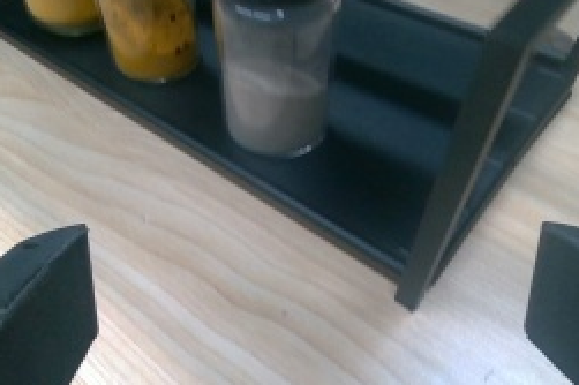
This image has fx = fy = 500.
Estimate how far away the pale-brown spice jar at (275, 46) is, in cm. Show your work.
Physical size ~ 5.4 cm
Opposite edges: (217, 46), (331, 46)
Size in the image = 331 - 217 = 114 px
Distance = focal length * physical size / size in the image = 500 * 5.4 / 114 = 23.7 cm
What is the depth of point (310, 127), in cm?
26.7
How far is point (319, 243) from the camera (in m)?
0.26
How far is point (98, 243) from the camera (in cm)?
26.2
